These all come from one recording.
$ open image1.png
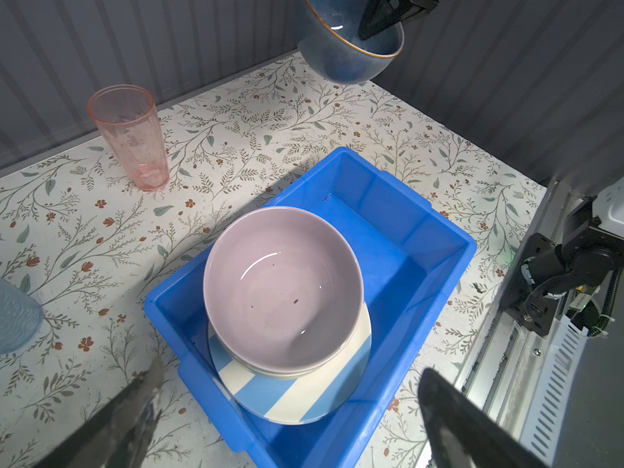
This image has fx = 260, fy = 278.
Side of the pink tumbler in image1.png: left.
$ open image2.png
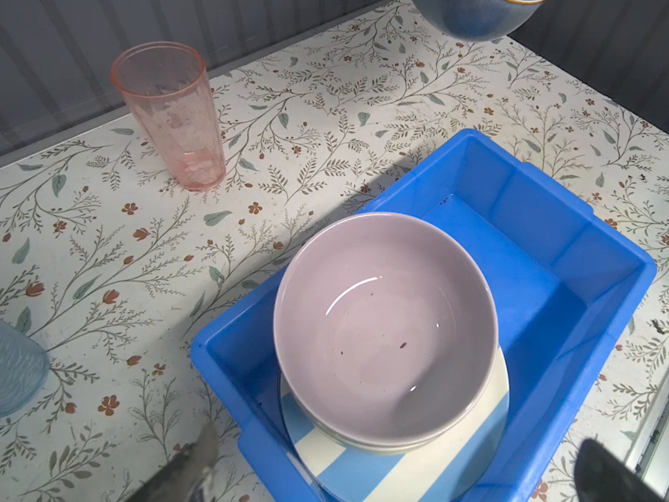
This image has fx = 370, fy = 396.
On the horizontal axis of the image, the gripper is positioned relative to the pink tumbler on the right.
